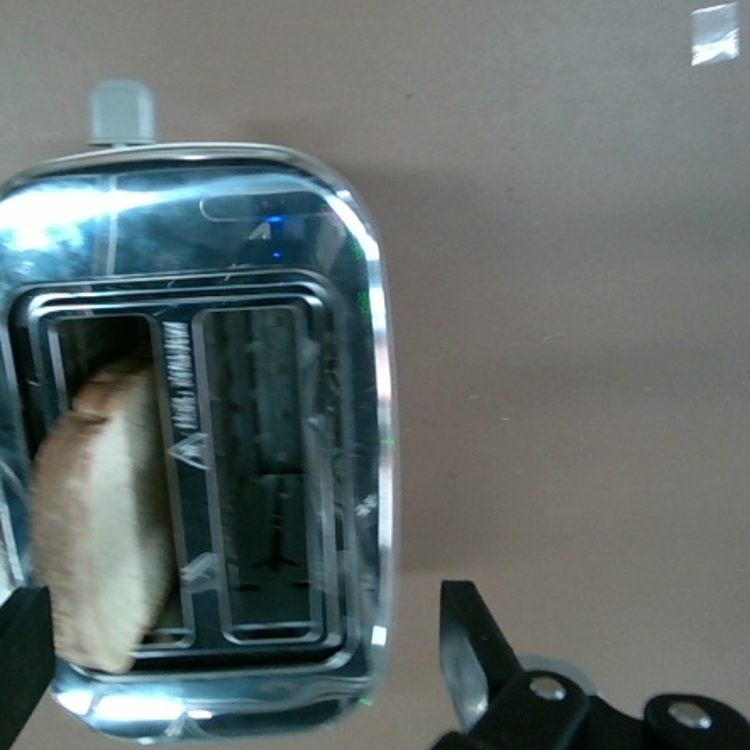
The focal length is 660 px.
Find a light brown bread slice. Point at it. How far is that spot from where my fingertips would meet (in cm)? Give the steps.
Where the fingertips would meet: pixel (250, 598), depth: about 16.4 cm
Light brown bread slice: pixel (100, 503), depth: about 21.6 cm
Ahead = object depth - fingertip depth = 21.6 - 16.4 = 5.2 cm
Right of the fingertips: about -5.3 cm
Down from the fingertips: about -1.2 cm
Total distance = sqrt(ahead^2 + right^2 + down^2) = sqrt(5.2^2 + (-5.3)^2 + (-1.2)^2) = 7.5 cm
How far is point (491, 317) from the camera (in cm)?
41.5
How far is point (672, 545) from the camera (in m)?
0.457
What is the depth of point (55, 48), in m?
0.373
